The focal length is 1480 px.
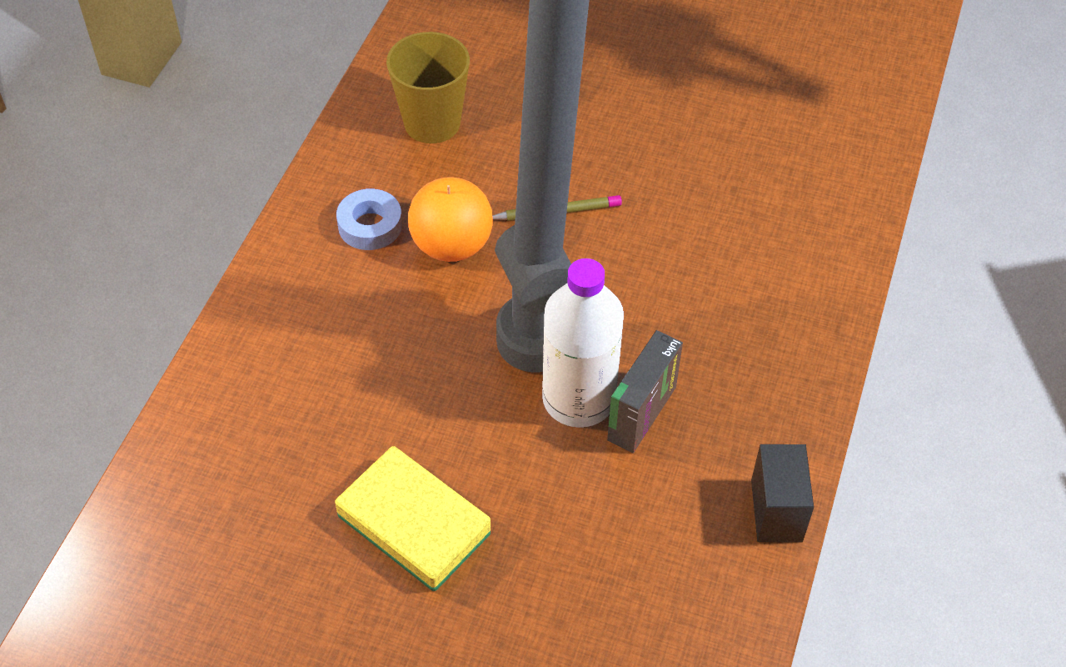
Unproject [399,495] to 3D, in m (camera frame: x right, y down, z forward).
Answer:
(-0.114, 0.138, 1.254)

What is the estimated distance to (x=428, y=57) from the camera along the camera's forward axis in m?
1.52

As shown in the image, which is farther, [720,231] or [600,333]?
[720,231]

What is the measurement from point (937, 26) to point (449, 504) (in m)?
0.81

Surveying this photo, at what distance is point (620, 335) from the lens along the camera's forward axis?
1250 millimetres

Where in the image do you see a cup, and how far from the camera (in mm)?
(429, 70), 1532 mm

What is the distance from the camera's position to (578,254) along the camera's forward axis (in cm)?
144.6

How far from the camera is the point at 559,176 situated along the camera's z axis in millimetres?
1174

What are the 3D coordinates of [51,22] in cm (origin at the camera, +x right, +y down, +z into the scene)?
(-97.1, -62.5, 297.6)

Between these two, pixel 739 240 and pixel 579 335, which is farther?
pixel 739 240

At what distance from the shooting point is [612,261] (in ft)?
4.73

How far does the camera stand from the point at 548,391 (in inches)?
51.56

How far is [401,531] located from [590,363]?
21.2cm

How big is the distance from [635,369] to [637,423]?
0.153 feet

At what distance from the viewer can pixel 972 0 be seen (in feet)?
9.96

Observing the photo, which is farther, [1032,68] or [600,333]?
[1032,68]

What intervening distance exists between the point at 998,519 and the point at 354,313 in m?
1.32

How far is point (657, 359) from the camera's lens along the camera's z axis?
1284 millimetres
